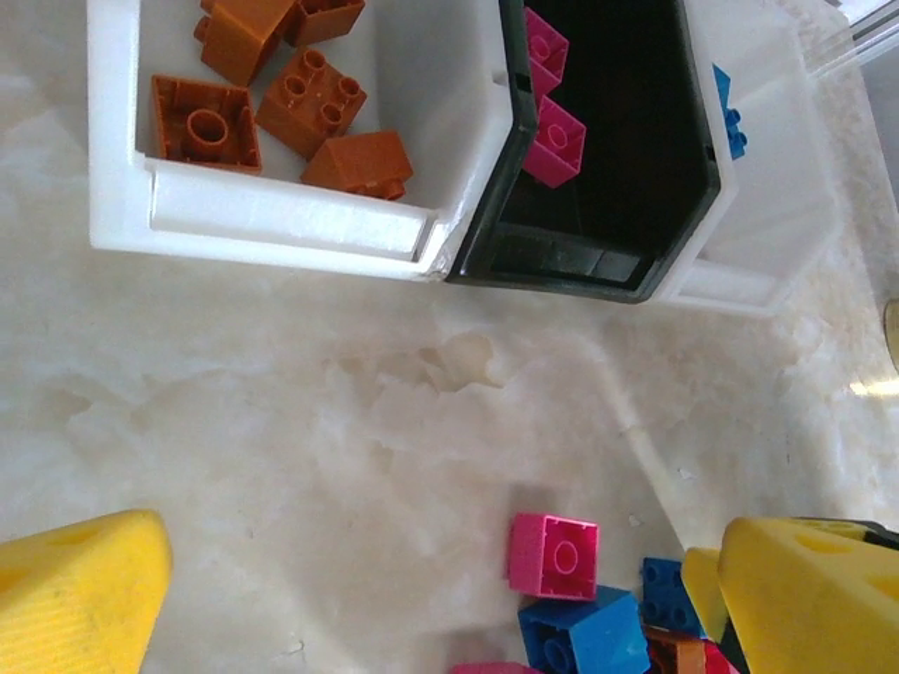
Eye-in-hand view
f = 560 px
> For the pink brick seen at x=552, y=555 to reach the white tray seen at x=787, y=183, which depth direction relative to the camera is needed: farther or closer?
Farther
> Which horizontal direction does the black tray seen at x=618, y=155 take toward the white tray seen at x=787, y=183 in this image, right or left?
Right
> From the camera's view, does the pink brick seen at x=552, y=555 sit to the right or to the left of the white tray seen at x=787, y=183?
Left
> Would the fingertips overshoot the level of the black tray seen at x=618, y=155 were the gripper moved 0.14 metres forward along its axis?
No
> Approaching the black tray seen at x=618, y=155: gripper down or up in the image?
Up
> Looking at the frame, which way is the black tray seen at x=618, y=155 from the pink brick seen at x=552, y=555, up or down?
Up
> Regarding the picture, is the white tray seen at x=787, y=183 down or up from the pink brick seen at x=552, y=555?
Up
